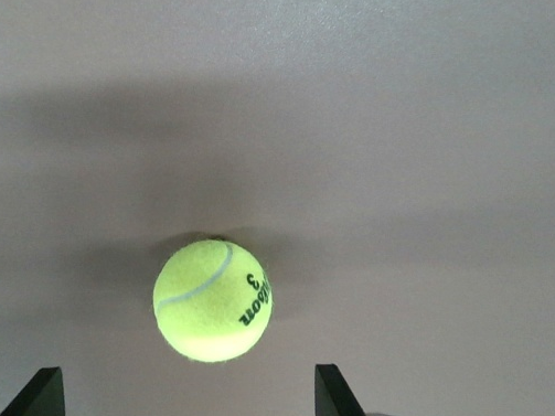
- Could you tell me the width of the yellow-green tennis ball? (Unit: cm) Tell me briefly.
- I'd estimate 6.5 cm.
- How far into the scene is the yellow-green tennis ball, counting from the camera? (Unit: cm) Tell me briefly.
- That's 22.1 cm.
